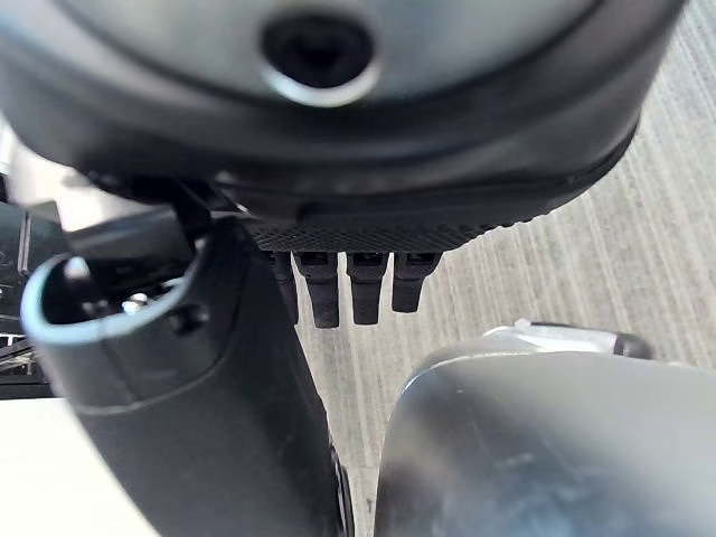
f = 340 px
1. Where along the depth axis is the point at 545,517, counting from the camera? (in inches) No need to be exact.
I'd say 3 inches.
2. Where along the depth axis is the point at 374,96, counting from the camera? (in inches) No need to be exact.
I'd say 2 inches.
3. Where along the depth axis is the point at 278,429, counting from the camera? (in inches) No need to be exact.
I'd say 3 inches.
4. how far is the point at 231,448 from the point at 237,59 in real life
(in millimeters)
approx 61 millimeters
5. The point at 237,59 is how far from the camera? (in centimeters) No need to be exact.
Looks like 4 centimeters.
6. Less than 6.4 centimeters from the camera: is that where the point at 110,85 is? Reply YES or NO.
YES
